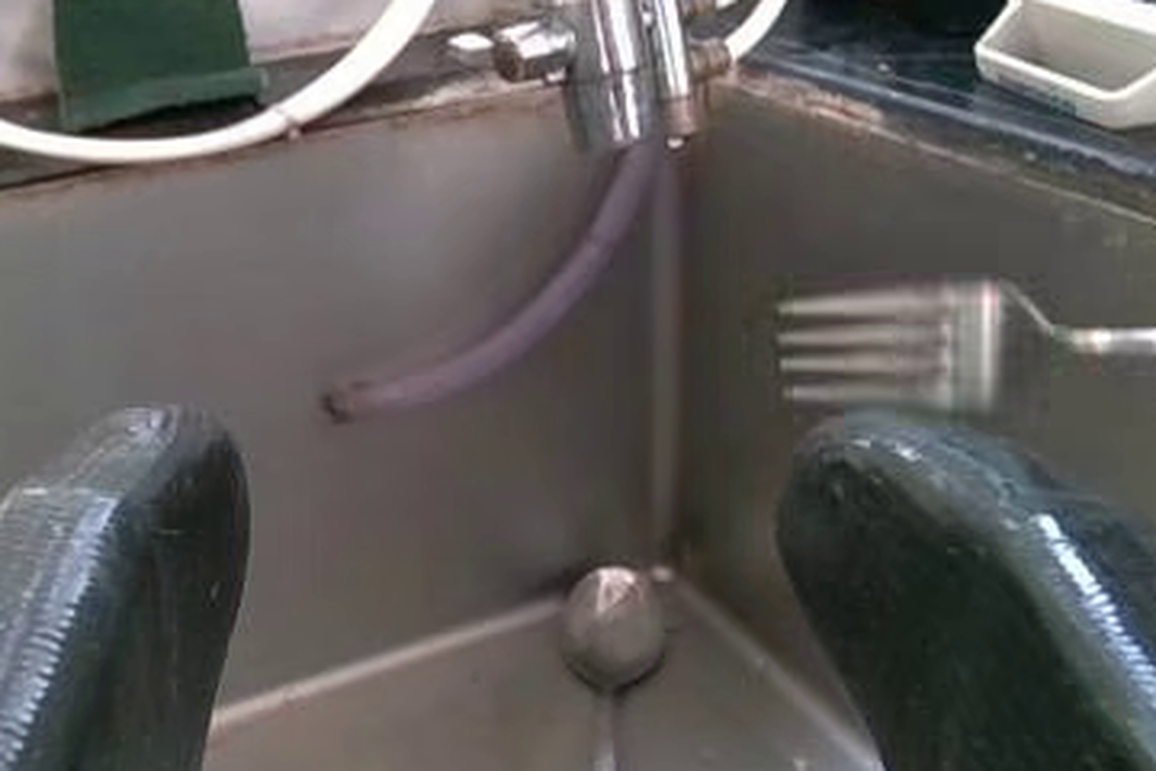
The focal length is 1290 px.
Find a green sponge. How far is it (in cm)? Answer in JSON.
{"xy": [136, 46], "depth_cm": 41.8}
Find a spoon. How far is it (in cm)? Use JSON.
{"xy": [614, 634], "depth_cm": 48.7}
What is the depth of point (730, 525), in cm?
48.6
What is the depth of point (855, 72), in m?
0.389
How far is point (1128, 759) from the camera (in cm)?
6.1
